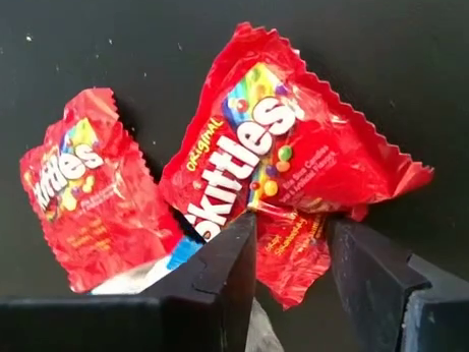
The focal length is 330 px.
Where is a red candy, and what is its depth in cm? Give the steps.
Location: (112, 230)
Edge pixels: (57, 122), (130, 269)
Apparent span = √((130 - 57)² + (269 - 122)²) = 164 px
True span ≈ 7.0 cm
Distance = focal length · true span / apparent span = 330 · 7.0 / 164 = 14.1 cm
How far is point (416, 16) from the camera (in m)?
0.09
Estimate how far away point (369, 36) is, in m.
0.09
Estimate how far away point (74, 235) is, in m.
0.15
